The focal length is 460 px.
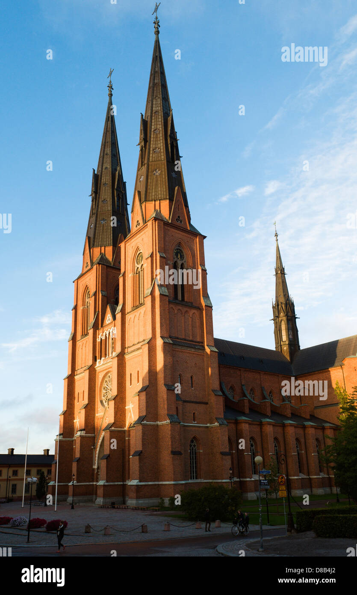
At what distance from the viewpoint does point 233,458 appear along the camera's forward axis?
141 feet

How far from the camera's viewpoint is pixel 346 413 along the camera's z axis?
3691 cm

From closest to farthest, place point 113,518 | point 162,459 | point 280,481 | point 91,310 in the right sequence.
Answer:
point 280,481
point 113,518
point 162,459
point 91,310

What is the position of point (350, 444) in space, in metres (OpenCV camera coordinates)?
(10.83, 9.23, 28.67)

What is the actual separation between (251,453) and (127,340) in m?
16.9

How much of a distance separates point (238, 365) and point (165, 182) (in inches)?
924

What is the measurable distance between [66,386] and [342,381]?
112ft

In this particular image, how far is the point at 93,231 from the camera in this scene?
55.4 meters

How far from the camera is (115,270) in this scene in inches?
2077

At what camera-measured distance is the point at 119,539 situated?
1994cm

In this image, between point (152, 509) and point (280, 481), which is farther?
point (152, 509)

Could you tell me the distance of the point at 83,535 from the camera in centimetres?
2098

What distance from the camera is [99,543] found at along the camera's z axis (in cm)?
1889

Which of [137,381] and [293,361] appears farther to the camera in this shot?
[293,361]

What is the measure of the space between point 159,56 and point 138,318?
1268 inches

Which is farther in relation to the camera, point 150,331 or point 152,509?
point 150,331

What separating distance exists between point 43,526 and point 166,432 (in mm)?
12415

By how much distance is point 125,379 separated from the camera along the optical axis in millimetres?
41906

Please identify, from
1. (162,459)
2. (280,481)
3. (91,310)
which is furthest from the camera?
(91,310)

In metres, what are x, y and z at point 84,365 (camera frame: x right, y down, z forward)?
(-10.43, 7.52, 50.34)

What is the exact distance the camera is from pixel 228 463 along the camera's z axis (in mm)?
38156

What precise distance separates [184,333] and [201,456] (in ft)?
35.1

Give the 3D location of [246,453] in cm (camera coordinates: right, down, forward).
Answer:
(647, 1477, 4312)
